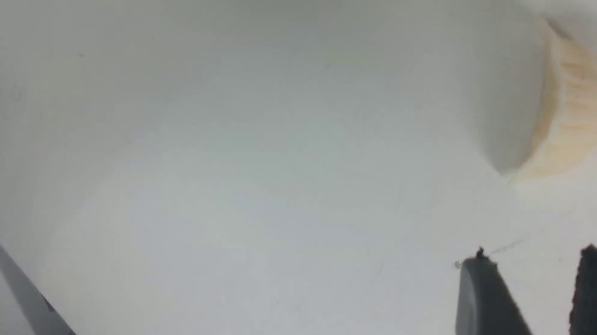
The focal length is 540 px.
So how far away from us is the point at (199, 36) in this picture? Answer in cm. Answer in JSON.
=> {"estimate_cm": 26.5}
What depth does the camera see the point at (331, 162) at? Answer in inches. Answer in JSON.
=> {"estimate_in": 9.2}
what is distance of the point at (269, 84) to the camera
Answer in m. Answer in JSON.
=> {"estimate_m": 0.247}
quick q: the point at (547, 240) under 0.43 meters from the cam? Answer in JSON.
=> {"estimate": true}
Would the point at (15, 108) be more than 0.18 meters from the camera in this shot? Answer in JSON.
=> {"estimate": true}
